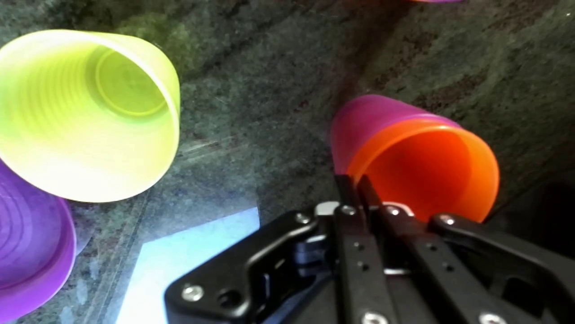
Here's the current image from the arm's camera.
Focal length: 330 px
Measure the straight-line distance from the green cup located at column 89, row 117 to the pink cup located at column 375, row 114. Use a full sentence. The vector from the green cup located at column 89, row 117 to the pink cup located at column 375, row 114 has a length of 172mm.
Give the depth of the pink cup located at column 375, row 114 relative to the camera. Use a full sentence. The depth at the pink cup located at column 375, row 114 is 188mm.
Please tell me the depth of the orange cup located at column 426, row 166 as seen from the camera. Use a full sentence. Measured from the camera, the orange cup located at column 426, row 166 is 217mm away.
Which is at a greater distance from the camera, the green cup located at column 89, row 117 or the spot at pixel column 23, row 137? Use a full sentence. Of the green cup located at column 89, row 117 and the spot at pixel column 23, row 137, the camera is farther from the green cup located at column 89, row 117.
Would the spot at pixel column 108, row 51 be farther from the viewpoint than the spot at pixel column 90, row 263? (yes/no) No
